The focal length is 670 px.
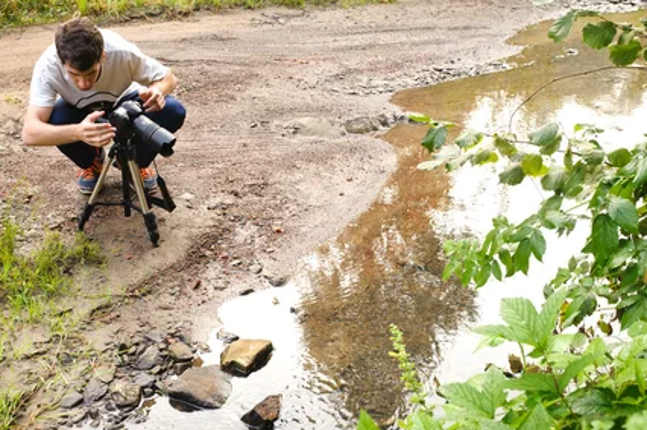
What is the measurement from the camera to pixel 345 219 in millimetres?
4027

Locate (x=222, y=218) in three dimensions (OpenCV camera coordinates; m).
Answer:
(-0.61, 0.02, 4.05)

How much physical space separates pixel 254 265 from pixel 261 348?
77cm

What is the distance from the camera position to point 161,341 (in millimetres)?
3097

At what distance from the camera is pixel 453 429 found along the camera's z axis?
1.53m

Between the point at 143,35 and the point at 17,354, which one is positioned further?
the point at 143,35

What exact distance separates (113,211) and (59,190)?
49 cm

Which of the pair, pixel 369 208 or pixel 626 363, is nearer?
pixel 626 363

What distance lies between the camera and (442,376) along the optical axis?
2.79 meters

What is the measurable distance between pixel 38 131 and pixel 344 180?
6.22 ft

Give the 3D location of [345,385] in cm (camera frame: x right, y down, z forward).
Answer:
(9, 70, 278)

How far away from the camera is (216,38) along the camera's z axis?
269 inches

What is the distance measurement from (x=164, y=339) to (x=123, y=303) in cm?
36

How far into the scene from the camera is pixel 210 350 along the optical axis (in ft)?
10.0

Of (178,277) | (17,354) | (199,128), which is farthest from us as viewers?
(199,128)

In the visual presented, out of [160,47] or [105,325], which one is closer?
[105,325]

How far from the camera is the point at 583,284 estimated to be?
1.96m

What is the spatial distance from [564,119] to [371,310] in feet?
9.45

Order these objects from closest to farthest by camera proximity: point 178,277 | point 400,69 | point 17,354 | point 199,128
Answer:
point 17,354, point 178,277, point 199,128, point 400,69

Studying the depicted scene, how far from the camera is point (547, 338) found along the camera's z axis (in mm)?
1314

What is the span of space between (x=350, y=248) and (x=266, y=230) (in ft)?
1.73

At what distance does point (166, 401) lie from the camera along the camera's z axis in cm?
278

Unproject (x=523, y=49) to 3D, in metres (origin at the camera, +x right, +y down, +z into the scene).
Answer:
(2.09, -1.73, 7.03)
